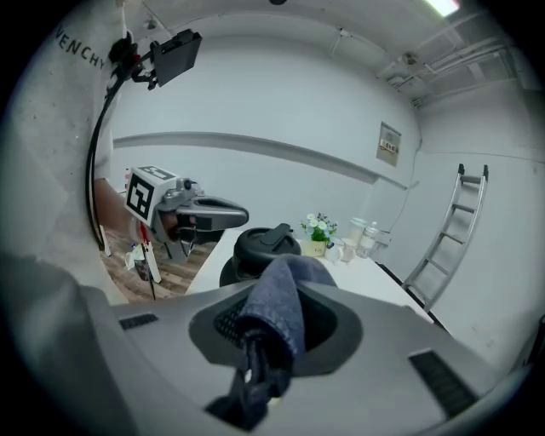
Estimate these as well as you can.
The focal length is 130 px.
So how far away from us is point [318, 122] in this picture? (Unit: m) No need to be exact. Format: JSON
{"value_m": 1.3}

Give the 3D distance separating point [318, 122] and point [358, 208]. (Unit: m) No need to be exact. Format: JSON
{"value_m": 1.3}

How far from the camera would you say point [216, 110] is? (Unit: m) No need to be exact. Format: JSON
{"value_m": 1.2}

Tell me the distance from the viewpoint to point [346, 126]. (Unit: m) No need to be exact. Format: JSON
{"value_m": 1.3}

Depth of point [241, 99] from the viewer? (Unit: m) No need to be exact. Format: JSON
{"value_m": 1.2}

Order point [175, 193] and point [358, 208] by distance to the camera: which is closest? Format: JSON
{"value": "point [175, 193]"}

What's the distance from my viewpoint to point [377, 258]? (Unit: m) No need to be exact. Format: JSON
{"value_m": 1.8}

